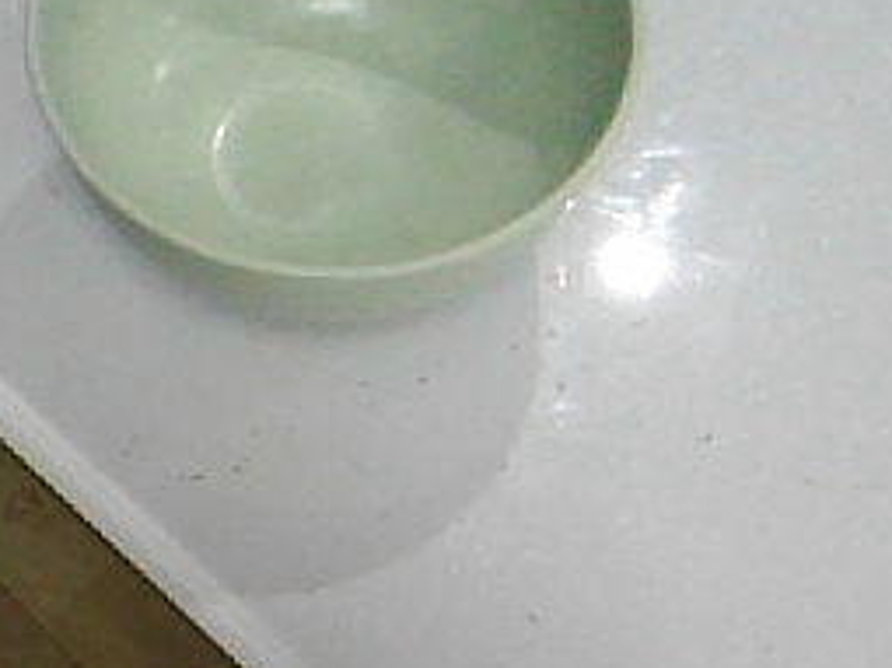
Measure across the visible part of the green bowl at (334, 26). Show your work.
True size ~ 12.8 cm
Opposite edges: (33, 14), (626, 59)
Size in pixels = sqrt((626 - 33)**2 + (59 - 14)**2) = 595 px
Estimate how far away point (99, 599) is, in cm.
114.5
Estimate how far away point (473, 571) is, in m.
0.380
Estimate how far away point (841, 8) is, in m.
0.449
